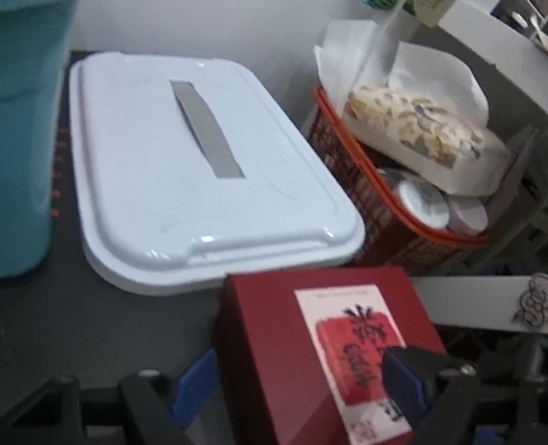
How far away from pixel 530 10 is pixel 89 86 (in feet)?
1.233

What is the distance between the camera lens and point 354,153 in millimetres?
285

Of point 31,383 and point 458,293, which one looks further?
point 458,293

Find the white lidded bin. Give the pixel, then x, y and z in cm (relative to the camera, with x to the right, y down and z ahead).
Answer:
(196, 185), at (-4.4, -2.2, 22.0)

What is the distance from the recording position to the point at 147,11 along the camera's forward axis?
0.319 m

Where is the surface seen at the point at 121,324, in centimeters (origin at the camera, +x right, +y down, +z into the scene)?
(-7.1, 4.5, 16.5)

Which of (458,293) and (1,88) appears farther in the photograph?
(458,293)

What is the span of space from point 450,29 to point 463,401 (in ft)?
1.038

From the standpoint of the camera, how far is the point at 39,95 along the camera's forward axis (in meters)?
0.107

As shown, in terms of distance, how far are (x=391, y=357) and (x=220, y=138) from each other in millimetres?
193

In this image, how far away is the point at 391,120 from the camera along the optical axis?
0.277 meters

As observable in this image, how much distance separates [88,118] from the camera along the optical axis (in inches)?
9.07

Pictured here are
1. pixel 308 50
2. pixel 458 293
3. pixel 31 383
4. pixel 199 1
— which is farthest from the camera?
pixel 308 50

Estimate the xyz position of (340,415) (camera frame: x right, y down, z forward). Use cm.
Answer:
(2.4, 7.1, 13.0)

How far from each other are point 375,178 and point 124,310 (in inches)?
7.29

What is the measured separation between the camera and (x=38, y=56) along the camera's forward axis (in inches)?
3.71

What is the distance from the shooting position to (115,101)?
0.828 ft

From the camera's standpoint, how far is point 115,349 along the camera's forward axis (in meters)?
0.156
